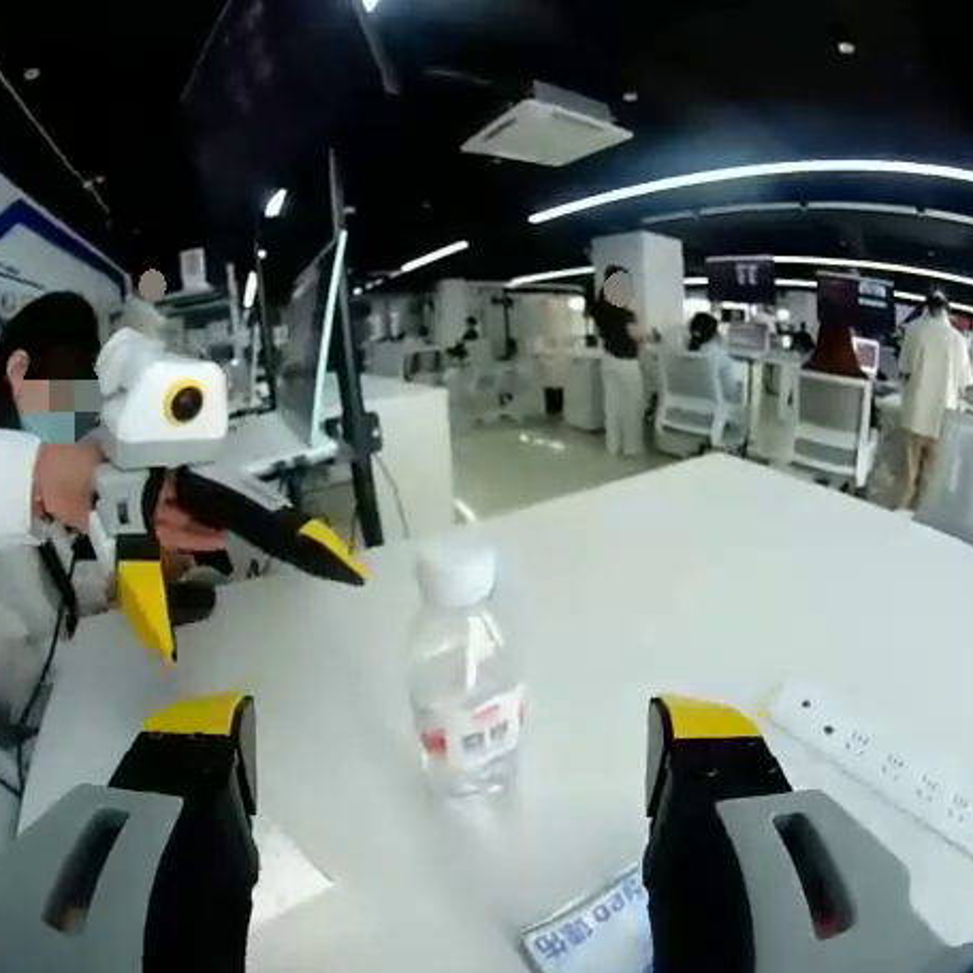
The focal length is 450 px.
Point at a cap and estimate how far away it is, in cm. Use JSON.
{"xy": [455, 570], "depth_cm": 17.5}
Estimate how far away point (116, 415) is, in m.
0.198
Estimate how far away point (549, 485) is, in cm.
286.5
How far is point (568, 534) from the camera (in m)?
0.574
